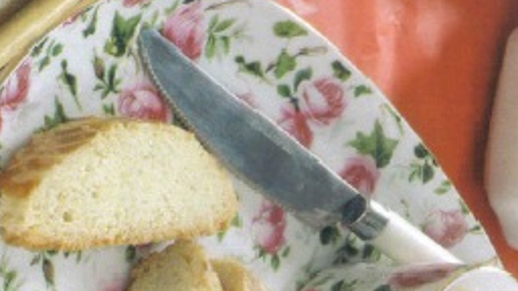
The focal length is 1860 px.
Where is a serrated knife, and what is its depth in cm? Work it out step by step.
Position in the image: (278, 158)
Edges: (140, 53), (456, 259)
Apparent size = sqrt((456 - 140)^2 + (259 - 53)^2) = 377 px
Real size ≈ 12.1 cm
Depth = focal length * real size / apparent size = 1860 * 12.1 / 377 = 59.7 cm
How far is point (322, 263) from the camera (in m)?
0.634
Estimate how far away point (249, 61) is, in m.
0.606
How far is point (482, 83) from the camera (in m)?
0.710
